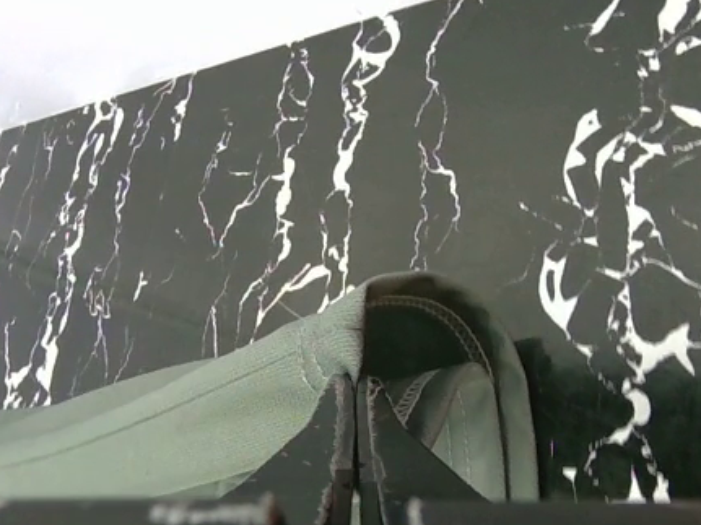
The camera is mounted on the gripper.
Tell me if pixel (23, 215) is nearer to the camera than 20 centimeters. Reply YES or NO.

NO.

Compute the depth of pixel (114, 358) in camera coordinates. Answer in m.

0.334 meters or so.

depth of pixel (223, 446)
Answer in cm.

21.9 centimeters, roughly.

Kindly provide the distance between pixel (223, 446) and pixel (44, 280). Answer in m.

Somewhere around 0.242 meters.

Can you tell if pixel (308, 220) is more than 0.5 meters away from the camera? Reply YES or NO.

NO.

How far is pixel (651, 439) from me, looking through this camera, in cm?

Its depth is about 17.6 centimeters.

